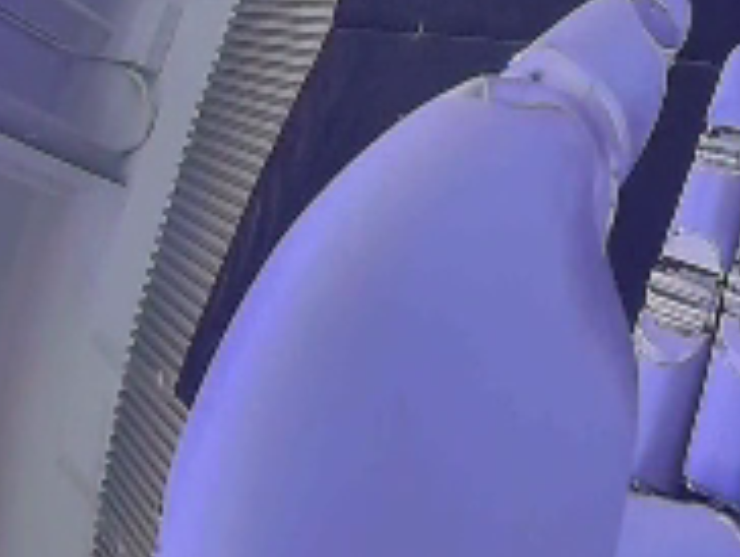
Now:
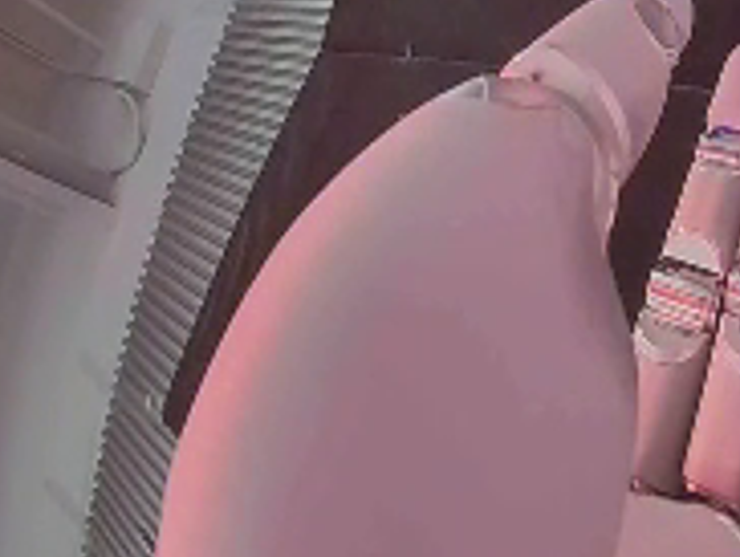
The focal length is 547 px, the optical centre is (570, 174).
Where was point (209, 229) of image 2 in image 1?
[219, 206]
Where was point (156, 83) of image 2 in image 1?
[166, 63]
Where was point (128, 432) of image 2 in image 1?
[140, 409]
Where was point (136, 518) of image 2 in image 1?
[148, 493]
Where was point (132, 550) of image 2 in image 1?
[144, 525]
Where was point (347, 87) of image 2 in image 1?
[358, 62]
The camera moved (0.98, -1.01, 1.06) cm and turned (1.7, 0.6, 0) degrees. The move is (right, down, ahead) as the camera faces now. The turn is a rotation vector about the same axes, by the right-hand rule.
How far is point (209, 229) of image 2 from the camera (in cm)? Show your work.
In image 1: (219, 206)
Lens distortion: too large to triangulate
Depth by eye ≈ 113.0 cm
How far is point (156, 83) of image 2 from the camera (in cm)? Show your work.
In image 1: (166, 63)
Lens distortion: too large to triangulate
Depth by eye ≈ 137.2 cm
